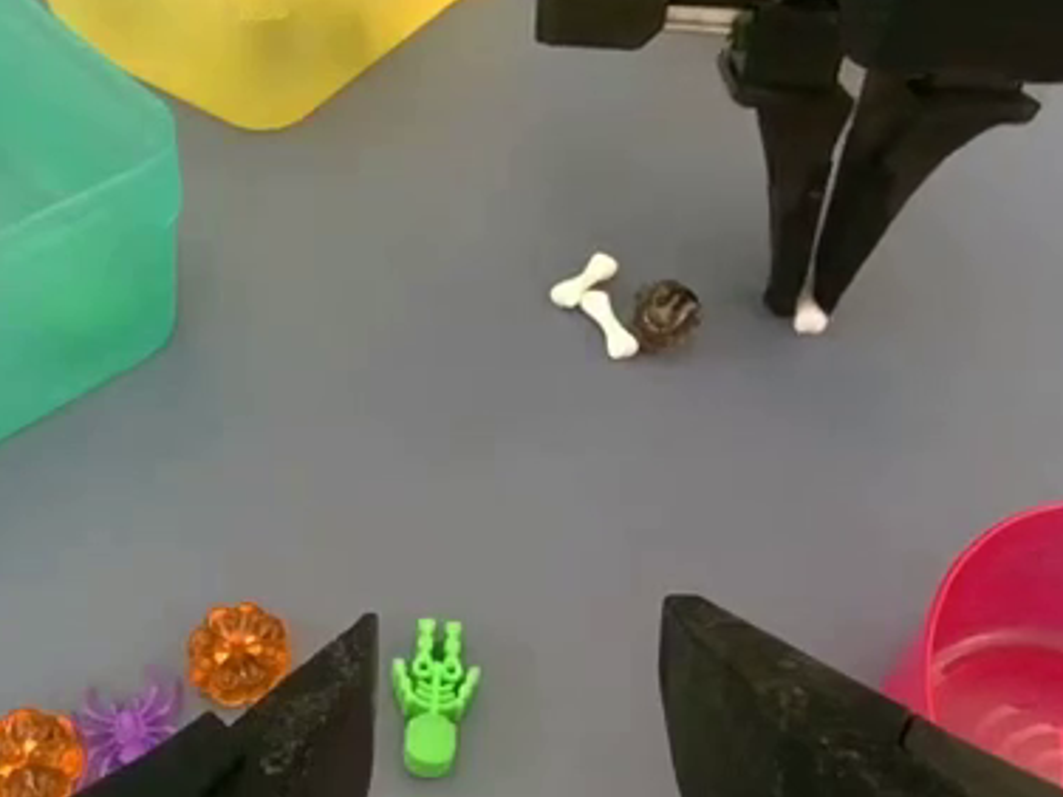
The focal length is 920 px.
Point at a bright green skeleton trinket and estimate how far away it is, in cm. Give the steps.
Pixel: (433, 682)
Edge pixels: (397, 698), (470, 698)
Apparent size = 470 - 397 = 73 px
True size ≈ 1.6 cm
Distance from the camera = focal length * true size / apparent size = 920 * 1.6 / 73 = 20.2 cm
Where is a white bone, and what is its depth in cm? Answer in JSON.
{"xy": [603, 264], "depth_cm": 28.9}
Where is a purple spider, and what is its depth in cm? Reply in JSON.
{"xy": [125, 727], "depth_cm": 19.9}
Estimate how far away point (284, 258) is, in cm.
28.7
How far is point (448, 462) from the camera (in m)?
0.249
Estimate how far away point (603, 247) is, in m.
0.301
